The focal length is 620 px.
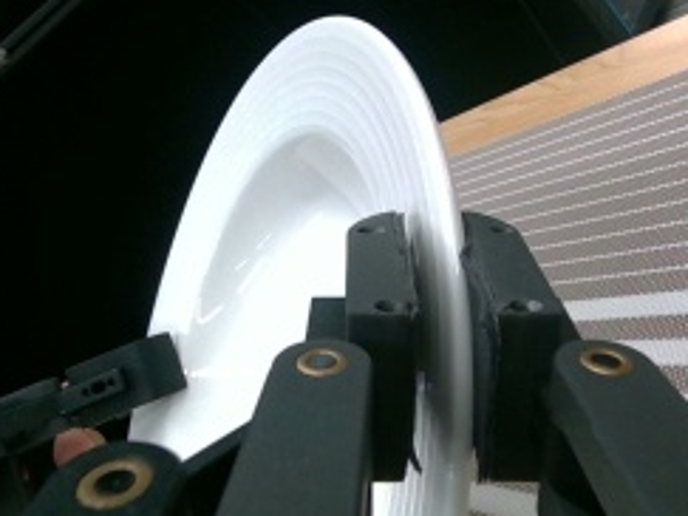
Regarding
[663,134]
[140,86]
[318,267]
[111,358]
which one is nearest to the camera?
[318,267]

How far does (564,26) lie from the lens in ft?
4.362

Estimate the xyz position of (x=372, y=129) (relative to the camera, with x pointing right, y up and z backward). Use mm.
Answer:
(7, 33, -157)

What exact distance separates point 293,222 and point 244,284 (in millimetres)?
34

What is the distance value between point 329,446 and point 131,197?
1.263 meters

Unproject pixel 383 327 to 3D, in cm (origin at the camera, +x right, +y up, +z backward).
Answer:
(0.5, -0.9, -7.7)

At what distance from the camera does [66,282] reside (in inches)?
46.39

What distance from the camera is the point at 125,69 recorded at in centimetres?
122.3

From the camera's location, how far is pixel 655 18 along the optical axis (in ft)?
5.221

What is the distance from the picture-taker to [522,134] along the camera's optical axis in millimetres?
421

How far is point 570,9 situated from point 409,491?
1432 millimetres

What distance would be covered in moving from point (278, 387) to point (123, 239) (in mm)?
1246

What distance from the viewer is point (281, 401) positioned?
6.5 centimetres

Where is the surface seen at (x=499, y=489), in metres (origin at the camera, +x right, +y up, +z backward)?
(0.064, -0.094, -0.252)

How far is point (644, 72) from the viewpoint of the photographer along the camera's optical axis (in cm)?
35.5

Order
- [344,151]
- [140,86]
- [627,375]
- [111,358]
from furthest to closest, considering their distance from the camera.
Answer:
[140,86] → [111,358] → [344,151] → [627,375]

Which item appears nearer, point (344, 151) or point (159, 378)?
point (344, 151)

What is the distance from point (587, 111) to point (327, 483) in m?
0.373

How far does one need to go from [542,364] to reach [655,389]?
0.047ft

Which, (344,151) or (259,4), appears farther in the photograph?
(259,4)

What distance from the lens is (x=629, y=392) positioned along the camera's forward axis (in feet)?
0.206

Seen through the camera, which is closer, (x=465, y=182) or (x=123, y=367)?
(x=123, y=367)

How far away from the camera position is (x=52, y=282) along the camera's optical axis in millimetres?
1165
